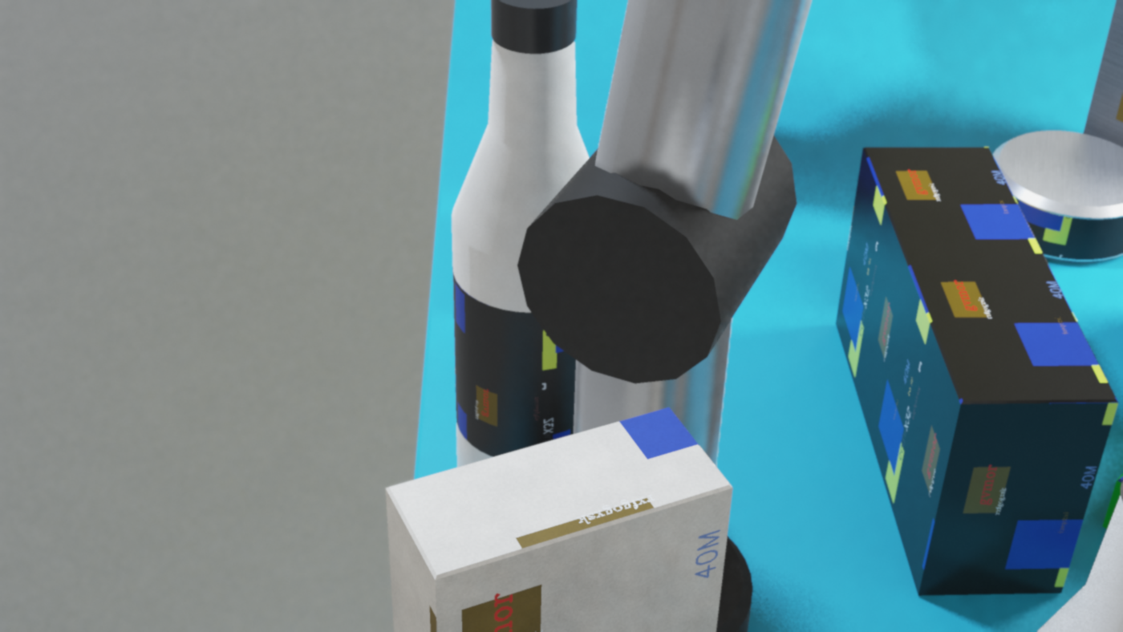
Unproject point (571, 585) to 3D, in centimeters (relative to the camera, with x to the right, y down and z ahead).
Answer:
(0.3, 7.3, 43.0)

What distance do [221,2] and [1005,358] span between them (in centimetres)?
269.6

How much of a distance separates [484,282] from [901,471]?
0.20m

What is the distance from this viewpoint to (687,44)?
0.44 metres

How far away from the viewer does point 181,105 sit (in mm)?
2768

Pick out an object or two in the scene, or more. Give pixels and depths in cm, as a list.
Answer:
- box (969,374): 59.4 cm

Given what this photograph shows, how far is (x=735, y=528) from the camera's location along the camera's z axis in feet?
2.20

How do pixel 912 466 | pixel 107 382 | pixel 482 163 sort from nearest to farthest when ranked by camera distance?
pixel 482 163 → pixel 912 466 → pixel 107 382

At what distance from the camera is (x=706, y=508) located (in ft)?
1.43

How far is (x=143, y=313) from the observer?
7.492 feet

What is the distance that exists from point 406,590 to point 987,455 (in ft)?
0.84

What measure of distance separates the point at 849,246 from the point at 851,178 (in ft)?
0.50

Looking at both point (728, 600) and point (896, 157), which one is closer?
point (728, 600)

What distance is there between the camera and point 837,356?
76.6 cm

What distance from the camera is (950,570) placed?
0.63 meters

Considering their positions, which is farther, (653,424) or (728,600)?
(728,600)

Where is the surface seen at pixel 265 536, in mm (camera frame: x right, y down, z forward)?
(-357, 266, 1931)

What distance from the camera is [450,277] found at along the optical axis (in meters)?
0.81
